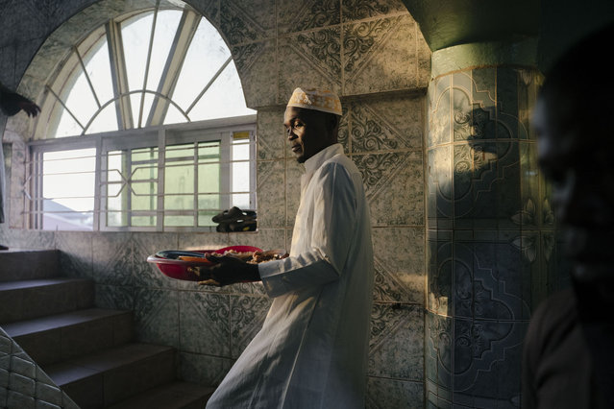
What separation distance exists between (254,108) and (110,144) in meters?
2.16

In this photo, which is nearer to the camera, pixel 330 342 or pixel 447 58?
pixel 330 342

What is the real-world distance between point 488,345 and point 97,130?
4.54 meters

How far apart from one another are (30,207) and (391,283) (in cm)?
456

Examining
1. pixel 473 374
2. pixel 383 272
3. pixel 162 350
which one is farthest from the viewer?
pixel 162 350

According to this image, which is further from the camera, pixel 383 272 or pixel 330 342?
pixel 383 272

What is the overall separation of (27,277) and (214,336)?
2.17m

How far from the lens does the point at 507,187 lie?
227 cm

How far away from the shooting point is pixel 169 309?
3.94 meters

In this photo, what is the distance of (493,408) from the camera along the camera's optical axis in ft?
7.41

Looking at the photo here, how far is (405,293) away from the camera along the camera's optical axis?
9.75ft

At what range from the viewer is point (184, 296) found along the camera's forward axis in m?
3.86

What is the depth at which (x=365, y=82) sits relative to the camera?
3033mm

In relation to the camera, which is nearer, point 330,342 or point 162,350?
point 330,342

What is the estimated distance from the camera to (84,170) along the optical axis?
16.5ft

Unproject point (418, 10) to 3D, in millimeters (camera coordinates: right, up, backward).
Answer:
(569, 993, -2229)

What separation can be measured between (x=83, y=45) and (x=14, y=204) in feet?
6.74

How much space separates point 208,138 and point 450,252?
264 cm

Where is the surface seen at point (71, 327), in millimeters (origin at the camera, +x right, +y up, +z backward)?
(-1954, -1025, -3627)

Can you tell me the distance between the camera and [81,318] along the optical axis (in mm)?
3871

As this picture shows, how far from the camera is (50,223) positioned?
17.3 feet

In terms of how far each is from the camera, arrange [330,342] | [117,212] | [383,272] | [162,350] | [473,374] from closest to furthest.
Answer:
[330,342] → [473,374] → [383,272] → [162,350] → [117,212]

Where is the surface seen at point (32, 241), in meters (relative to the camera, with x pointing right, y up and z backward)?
(-3.08, -0.41, -4.89)
